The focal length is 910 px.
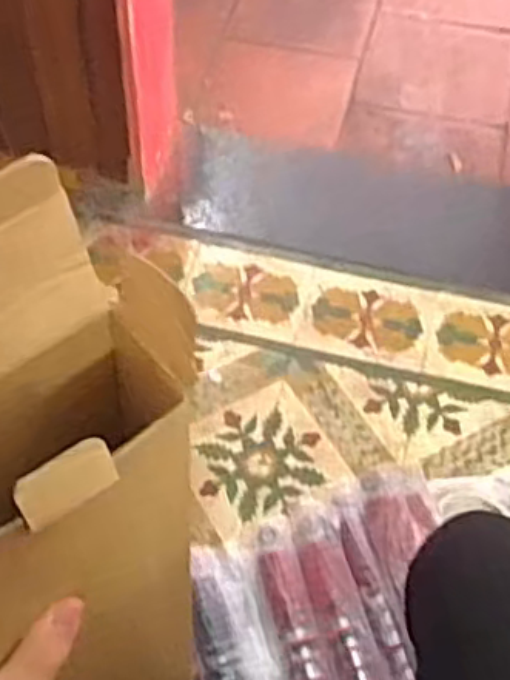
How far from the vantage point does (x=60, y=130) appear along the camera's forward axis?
1422mm

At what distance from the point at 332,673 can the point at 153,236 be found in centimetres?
76.5

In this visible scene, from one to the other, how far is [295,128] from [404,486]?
0.859 m

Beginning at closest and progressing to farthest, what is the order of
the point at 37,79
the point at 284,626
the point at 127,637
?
the point at 127,637 → the point at 284,626 → the point at 37,79

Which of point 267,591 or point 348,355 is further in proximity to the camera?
point 348,355

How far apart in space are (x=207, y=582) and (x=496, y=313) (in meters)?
0.639

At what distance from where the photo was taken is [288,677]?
1.131m

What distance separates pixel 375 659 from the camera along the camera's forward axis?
1128 millimetres

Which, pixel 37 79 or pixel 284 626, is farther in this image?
pixel 37 79

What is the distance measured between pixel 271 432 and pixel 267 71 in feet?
2.896

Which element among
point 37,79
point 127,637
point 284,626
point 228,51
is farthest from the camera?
point 228,51

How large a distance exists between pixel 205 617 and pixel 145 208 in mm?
713

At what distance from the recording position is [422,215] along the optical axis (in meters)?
1.574

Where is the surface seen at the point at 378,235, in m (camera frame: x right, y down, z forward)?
(0.204, -0.175, 1.574)

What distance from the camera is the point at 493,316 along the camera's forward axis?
1.476 metres

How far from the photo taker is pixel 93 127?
1.385 metres

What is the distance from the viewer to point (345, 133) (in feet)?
5.942

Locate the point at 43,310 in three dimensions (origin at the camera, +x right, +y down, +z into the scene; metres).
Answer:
(-0.079, -0.011, 0.336)

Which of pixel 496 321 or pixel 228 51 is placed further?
pixel 228 51

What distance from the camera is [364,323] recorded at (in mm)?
1468

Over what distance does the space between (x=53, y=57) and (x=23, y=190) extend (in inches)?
42.91

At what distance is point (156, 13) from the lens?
1406 mm

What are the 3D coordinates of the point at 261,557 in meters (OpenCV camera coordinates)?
(0.007, 0.288, 1.195)
